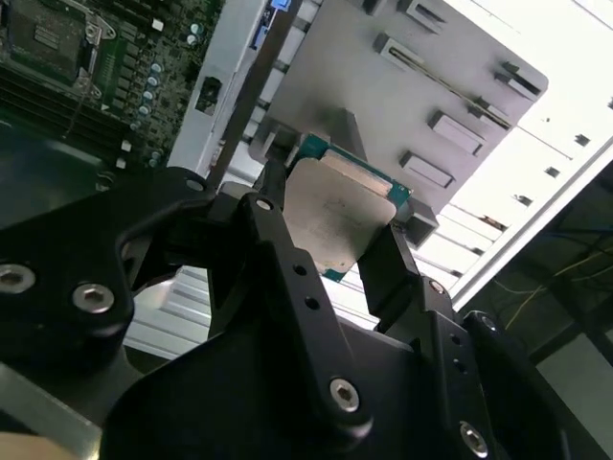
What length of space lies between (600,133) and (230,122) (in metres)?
0.372

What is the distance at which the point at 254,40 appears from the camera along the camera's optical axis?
200mm

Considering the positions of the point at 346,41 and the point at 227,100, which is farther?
the point at 346,41

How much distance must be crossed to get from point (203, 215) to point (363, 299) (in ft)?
1.402

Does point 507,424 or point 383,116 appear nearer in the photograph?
point 507,424

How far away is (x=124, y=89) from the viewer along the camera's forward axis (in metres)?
0.339

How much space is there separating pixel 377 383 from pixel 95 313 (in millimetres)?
54

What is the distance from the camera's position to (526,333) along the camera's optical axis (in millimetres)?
1722

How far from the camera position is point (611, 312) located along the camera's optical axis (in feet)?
5.087

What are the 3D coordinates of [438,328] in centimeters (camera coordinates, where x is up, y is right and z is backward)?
(-2.5, 3.3, -9.4)

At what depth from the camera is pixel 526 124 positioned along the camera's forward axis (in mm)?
377

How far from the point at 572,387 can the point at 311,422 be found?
208.6 centimetres

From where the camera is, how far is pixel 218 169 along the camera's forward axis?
385 mm

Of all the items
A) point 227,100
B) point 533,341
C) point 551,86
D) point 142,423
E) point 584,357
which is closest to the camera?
point 142,423

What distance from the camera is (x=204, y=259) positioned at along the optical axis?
106mm

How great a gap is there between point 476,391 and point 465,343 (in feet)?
0.054

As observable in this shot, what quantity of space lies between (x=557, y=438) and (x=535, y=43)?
0.366 meters

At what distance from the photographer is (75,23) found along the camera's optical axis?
31.2 cm

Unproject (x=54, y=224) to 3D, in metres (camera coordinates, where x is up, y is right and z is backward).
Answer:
(0.001, -0.047, -0.070)

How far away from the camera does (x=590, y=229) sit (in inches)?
53.28

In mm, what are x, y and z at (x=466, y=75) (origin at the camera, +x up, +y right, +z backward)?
(141, 149, -346)

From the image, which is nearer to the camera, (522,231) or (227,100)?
(227,100)

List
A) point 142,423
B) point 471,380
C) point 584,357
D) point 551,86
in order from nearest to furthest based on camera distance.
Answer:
point 142,423 → point 471,380 → point 551,86 → point 584,357
